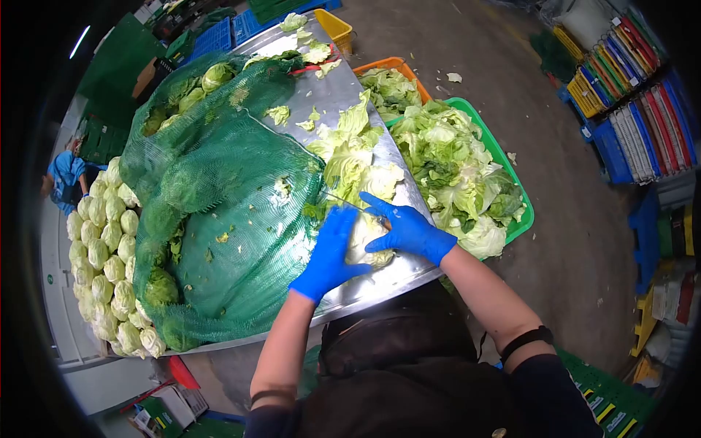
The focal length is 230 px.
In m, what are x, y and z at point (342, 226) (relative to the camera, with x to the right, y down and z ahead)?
(-0.047, 0.009, 0.390)

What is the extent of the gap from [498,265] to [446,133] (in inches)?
46.92

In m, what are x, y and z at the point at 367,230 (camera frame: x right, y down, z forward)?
(-0.004, 0.017, 0.410)

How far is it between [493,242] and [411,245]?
1.449 ft

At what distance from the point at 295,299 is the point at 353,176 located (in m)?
0.322

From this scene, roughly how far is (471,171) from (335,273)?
442mm

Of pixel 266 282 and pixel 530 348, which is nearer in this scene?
pixel 530 348

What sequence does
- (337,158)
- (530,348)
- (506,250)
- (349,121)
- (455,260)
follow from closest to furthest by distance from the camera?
(530,348)
(455,260)
(337,158)
(349,121)
(506,250)

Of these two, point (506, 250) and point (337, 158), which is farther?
point (506, 250)

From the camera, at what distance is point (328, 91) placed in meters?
0.598

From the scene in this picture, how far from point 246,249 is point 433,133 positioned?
63.7 cm

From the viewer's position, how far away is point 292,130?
1.931 feet

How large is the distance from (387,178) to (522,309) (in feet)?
1.283

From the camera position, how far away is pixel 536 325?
0.770 feet

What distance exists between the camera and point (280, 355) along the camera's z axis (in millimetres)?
293

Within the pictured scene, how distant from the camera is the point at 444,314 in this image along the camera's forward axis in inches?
16.71

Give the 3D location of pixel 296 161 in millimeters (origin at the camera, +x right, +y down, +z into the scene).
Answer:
(-183, -150, 534)

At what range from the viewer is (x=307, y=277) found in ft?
1.171

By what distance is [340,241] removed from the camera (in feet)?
1.240

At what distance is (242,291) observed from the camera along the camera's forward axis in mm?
532

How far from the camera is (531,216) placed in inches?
29.20

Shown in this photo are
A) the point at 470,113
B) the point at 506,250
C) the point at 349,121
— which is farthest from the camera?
the point at 506,250

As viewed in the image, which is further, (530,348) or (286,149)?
(286,149)
